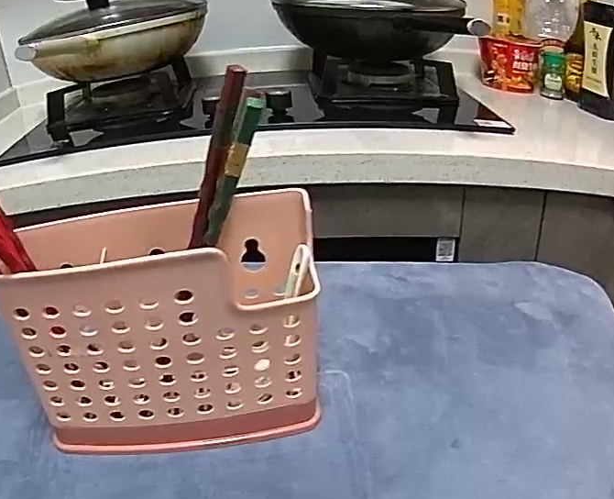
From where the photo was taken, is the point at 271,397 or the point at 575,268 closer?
the point at 271,397

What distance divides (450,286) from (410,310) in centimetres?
5.9

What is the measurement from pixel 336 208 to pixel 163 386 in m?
0.442

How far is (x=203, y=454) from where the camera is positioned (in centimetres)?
34.5

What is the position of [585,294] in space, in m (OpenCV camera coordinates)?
(0.275, 0.026, 0.514)

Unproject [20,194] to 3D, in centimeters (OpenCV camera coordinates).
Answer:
(-36.1, -8.7, 67.3)

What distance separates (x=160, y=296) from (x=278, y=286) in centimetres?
9.1

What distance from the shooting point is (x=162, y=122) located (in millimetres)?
839

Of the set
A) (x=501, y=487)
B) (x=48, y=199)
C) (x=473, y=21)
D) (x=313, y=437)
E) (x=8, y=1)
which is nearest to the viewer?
(x=501, y=487)

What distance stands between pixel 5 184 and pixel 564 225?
753mm

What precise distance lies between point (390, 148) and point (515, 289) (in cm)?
26.0

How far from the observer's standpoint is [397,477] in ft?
1.078

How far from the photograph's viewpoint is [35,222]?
70.5 cm

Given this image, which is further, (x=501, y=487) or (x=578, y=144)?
(x=578, y=144)

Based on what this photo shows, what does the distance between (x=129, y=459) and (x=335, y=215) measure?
0.455 m

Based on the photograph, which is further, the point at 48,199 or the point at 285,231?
the point at 48,199

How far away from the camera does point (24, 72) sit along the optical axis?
3.779 ft

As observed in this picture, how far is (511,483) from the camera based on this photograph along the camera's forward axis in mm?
322

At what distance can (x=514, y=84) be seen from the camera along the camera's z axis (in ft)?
3.437

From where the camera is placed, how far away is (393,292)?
506 millimetres

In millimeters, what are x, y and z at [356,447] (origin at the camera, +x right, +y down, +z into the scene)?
(34, 124, 350)

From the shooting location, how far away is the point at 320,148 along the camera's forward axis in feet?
2.291

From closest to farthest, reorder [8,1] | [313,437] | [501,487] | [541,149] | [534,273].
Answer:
1. [501,487]
2. [313,437]
3. [534,273]
4. [541,149]
5. [8,1]
